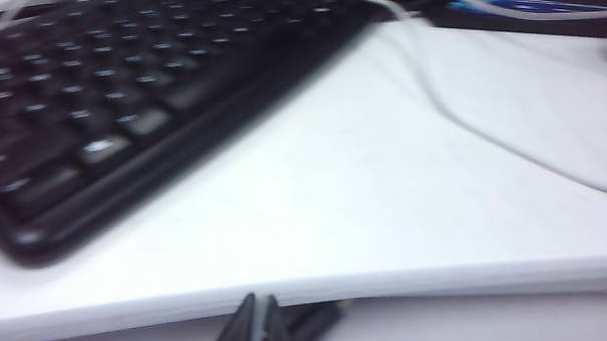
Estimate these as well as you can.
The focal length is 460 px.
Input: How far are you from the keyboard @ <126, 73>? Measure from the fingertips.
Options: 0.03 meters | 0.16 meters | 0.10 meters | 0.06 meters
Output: 0.16 meters
